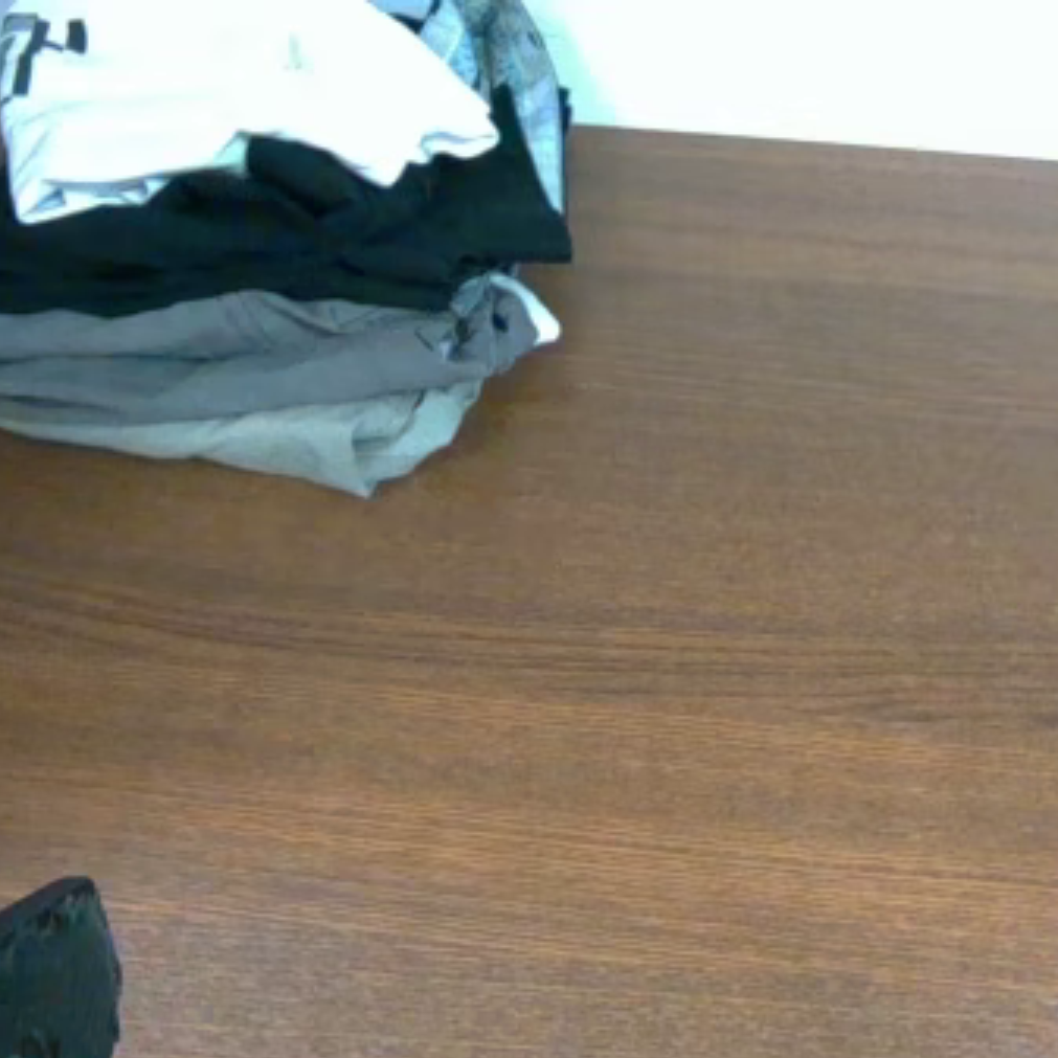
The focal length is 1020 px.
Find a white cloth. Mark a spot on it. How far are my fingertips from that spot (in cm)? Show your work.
Where the fingertips would meet: pixel (608, 928), depth: about 9.5 cm
White cloth: pixel (145, 83), depth: about 47.7 cm
Ahead = object depth - fingertip depth = 47.7 - 9.5 = 38.2 cm
Right of the fingertips: about -22.2 cm
Down from the fingertips: about -26.2 cm
Distance = sqrt(ahead^2 + right^2 + down^2) = sqrt(38.2^2 + (-22.2)^2 + (-26.2)^2) = 51.4 cm
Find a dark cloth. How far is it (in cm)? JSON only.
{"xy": [290, 230], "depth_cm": 43.2}
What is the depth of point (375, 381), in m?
0.43
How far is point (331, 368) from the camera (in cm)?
42.6
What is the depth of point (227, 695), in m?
0.40
